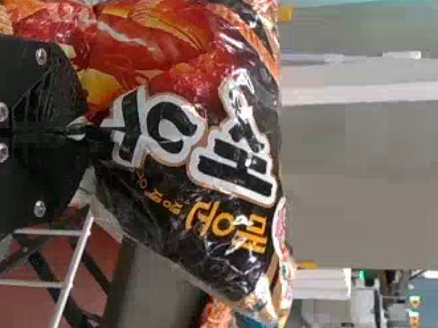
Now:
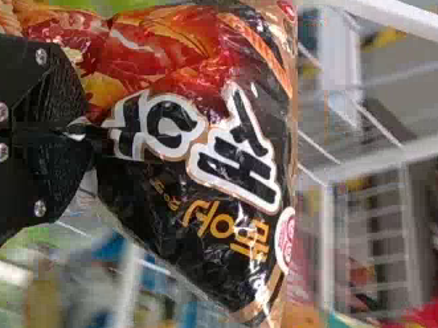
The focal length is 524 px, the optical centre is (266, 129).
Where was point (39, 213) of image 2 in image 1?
on the gripper
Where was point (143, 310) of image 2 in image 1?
out of view
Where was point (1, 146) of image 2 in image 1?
on the gripper
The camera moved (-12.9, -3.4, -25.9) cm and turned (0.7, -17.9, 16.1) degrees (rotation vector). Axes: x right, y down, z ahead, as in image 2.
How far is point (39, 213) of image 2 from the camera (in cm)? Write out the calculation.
In image 1: it moves with the camera, so can't triangulate
Depth by eye ~ 15.5 cm
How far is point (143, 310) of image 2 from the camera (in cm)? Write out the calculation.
In image 1: out of view, so can't triangulate
Depth by eye ~ 49.2 cm
